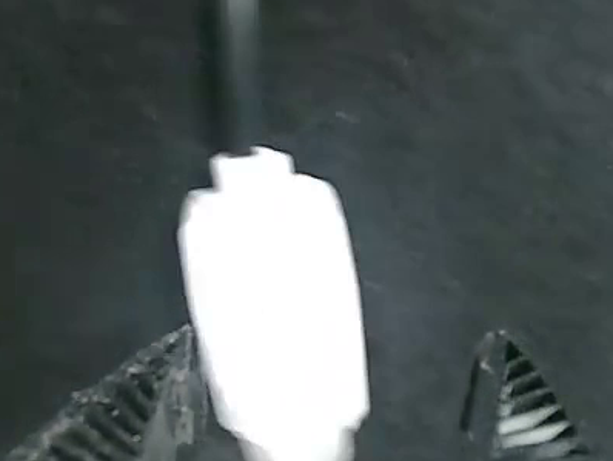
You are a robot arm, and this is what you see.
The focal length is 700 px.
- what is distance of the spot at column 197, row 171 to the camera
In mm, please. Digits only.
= 140
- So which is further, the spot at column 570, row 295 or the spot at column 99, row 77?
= spot at column 570, row 295
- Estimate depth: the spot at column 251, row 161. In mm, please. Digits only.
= 136
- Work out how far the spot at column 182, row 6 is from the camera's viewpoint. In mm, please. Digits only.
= 128
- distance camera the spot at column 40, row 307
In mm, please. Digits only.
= 149
